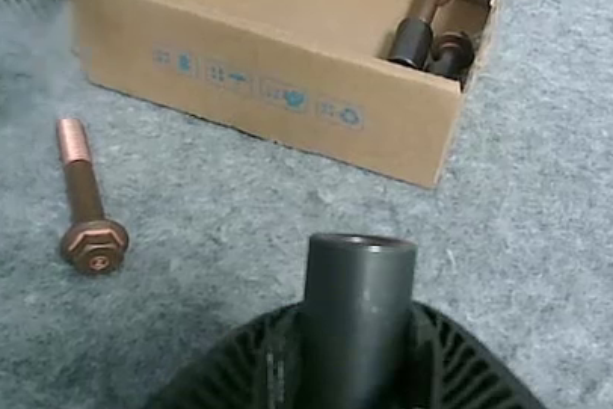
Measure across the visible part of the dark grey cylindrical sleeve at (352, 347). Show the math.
True size ~ 1.7 cm
Edge pixels: (305, 342), (403, 353)
Size in pixels = sqrt((403 - 305)**2 + (353 - 342)**2) = 99 px
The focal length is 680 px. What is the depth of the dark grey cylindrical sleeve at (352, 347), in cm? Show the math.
Distance from the camera = focal length * true size / size in pixels = 680 * 1.7 / 99 = 11.7 cm
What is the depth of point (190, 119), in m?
0.280
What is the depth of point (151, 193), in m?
0.250
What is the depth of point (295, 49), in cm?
24.1
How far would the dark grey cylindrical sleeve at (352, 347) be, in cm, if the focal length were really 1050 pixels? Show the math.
Distance from the camera = focal length * true size / size in pixels = 1050 * 1.7 / 99 = 18.0 cm
